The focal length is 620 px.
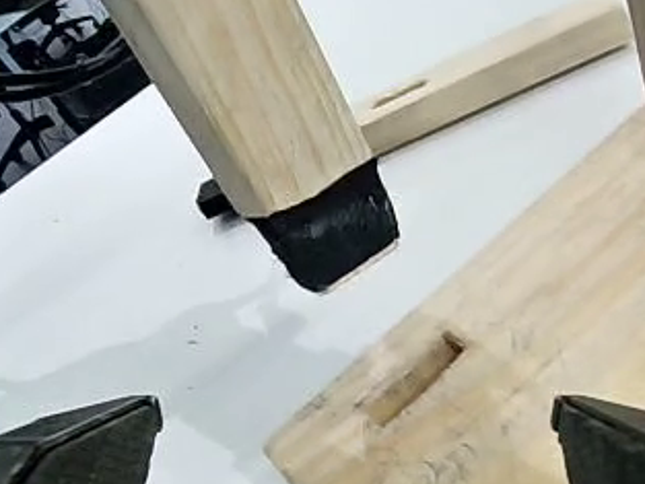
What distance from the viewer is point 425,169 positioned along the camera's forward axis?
0.329 m

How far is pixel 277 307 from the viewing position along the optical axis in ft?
1.005

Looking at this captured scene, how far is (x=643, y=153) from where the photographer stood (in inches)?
8.82

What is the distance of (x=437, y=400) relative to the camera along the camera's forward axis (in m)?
0.191

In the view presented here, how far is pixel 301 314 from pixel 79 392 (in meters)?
0.142

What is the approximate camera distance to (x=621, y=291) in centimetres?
18.4

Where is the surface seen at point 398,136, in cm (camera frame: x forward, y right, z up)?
(35.4, 4.1, 5.5)

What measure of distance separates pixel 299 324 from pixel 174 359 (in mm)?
77

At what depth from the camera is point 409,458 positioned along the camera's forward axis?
0.590 feet

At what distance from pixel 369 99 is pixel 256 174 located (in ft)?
0.701

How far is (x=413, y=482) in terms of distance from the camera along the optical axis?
0.172m

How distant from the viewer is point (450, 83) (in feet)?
1.100

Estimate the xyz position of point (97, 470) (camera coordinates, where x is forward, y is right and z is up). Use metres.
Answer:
(0.079, -0.029, -0.030)

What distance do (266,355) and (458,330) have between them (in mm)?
106

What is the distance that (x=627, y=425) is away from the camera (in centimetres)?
7.6

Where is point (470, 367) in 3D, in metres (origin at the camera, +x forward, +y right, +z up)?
(0.193, 0.047, -0.039)

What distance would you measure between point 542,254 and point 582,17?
0.505ft

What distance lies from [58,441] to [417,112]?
0.979ft
